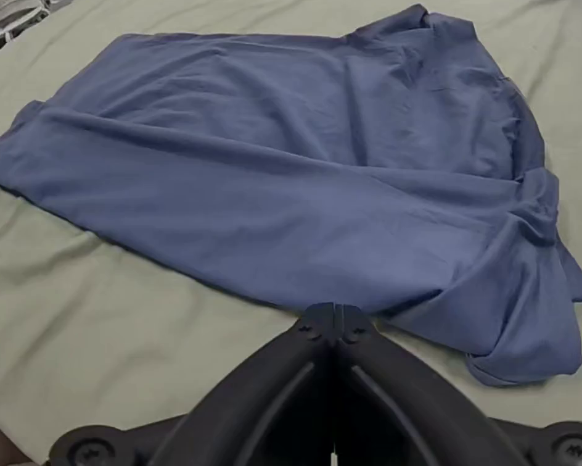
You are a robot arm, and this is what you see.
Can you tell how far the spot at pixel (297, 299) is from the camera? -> 21.8 cm.
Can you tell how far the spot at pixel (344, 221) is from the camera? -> 24.9 cm.
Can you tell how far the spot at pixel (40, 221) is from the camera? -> 28.7 cm.
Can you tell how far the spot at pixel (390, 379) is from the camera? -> 7.7 cm.
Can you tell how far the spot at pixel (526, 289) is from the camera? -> 18.8 cm.
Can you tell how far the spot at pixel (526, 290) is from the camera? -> 18.8 cm.
